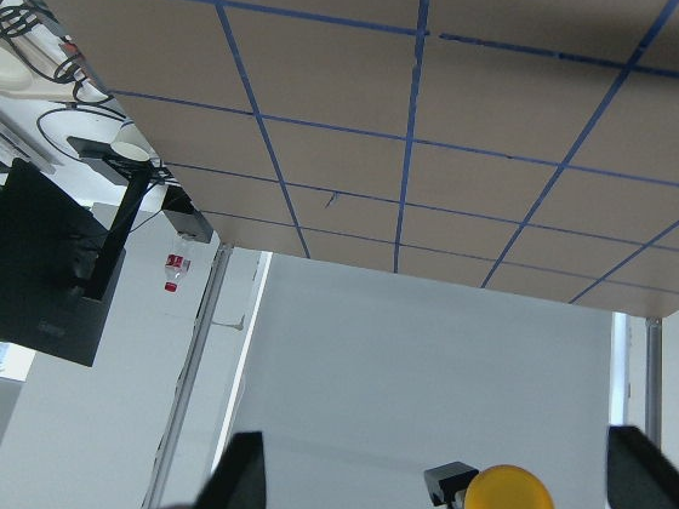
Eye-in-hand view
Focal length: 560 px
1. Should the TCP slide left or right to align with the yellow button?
right
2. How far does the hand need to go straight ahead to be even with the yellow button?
roughly 17.8 cm
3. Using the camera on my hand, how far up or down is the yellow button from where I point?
down: 12.4 cm
